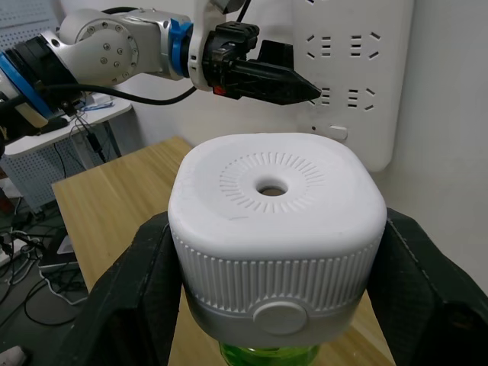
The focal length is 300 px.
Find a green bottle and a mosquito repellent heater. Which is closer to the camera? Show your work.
Green bottle: at (268, 354), depth ≈ 8.4 cm
Mosquito repellent heater: at (274, 236), depth ≈ 6.3 cm
Compare the depths: 6.3 < 8.4
Answer: mosquito repellent heater
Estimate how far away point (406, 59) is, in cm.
22.3
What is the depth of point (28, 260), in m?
1.26
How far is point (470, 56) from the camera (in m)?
0.19
